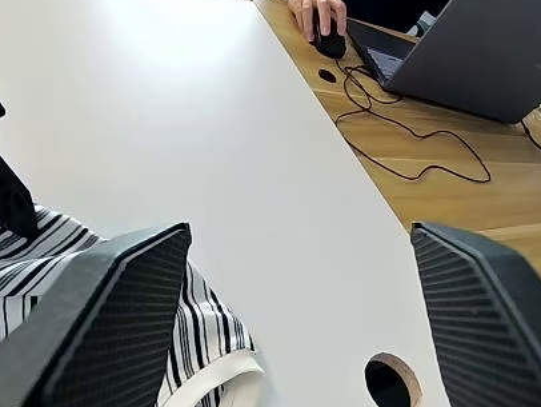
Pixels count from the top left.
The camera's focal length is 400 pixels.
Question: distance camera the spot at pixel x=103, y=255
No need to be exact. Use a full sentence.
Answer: The depth at the spot at pixel x=103, y=255 is 0.08 meters.

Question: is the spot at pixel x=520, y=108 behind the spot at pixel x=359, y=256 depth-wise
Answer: yep

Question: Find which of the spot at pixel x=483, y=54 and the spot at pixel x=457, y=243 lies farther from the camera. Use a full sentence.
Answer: Ranking the spot at pixel x=483, y=54 and the spot at pixel x=457, y=243 by depth, the farther comes out as the spot at pixel x=483, y=54.

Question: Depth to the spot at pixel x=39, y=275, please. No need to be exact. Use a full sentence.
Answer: The estimated depth of the spot at pixel x=39, y=275 from the camera is 0.25 meters.

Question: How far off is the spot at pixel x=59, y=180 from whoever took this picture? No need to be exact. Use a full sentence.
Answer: The spot at pixel x=59, y=180 appears at a camera distance of 0.31 meters.

